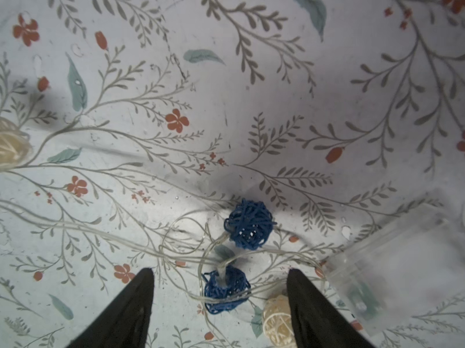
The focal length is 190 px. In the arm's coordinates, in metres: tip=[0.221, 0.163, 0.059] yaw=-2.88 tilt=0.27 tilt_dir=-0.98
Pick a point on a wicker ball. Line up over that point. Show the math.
Wicker ball: at (278, 325)
Where the gripper would land: (227, 233)
Error right in the picture ≈ 0.041 m
Error up in the picture ≈ -0.073 m
Picture right, in the arm's axes = (cos(yaw), sin(yaw)) = (cos(-2.88), sin(-2.88)) = (-0.966, -0.259)
Picture up, in the arm's axes = (-sin(yaw), cos(yaw)) = (0.259, -0.966)
Move = error right × picture right + error up × picture up = 0.041 × (-0.966, -0.259) + (-0.073) × (0.259, -0.966) = (-0.059, 0.060) m
Goal = tip + move = (0.221, 0.163) + (-0.059, 0.060) = (0.162, 0.223) m
Distance to move = √((-0.059)² + 0.060²) = 0.084 m
Lined up already (within 0.02 m)? 0.084 ≥ 0.02, so no
